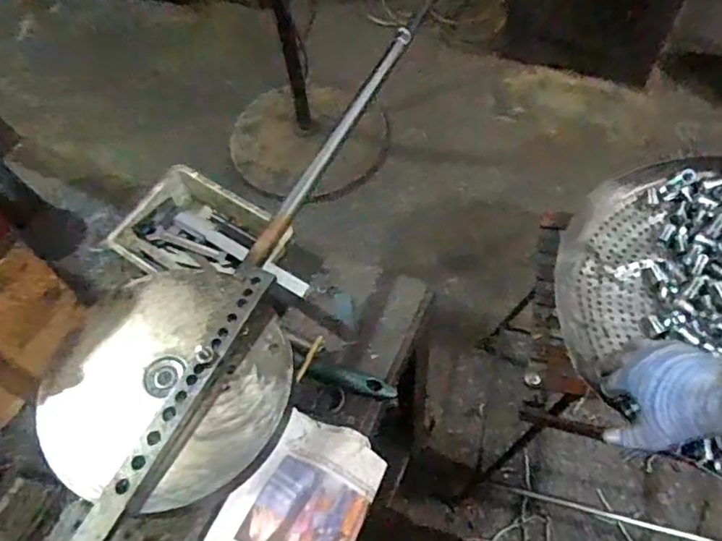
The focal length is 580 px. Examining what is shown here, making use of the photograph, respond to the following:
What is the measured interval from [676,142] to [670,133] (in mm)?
28

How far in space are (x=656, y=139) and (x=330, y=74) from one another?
3.769 ft

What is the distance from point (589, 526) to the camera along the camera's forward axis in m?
1.125

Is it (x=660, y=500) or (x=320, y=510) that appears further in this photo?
(x=660, y=500)

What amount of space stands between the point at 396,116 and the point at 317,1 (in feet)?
2.242

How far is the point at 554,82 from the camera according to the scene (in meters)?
1.614

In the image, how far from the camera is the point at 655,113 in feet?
5.346

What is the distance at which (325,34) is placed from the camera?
2.076 meters

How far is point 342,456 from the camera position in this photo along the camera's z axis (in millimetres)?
521

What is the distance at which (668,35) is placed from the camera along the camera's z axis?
60.48 inches

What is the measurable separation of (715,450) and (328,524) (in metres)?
0.367

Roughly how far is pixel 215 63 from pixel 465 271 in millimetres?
1141

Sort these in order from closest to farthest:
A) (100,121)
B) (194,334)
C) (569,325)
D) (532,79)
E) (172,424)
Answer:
(172,424) → (194,334) → (569,325) → (532,79) → (100,121)

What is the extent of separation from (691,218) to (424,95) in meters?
1.079

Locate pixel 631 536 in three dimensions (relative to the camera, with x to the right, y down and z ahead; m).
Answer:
(0.520, 0.510, 1.113)

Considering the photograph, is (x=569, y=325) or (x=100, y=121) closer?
(x=569, y=325)

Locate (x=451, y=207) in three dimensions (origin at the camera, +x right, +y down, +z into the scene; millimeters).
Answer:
(223, -155, 1435)

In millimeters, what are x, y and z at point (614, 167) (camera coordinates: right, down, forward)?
(727, -296, 1662)

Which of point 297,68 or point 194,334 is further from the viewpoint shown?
point 297,68

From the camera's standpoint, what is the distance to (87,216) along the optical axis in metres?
0.700

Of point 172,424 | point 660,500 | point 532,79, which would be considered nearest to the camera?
point 172,424

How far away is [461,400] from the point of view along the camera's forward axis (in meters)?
1.261

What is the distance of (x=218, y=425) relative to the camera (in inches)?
16.69
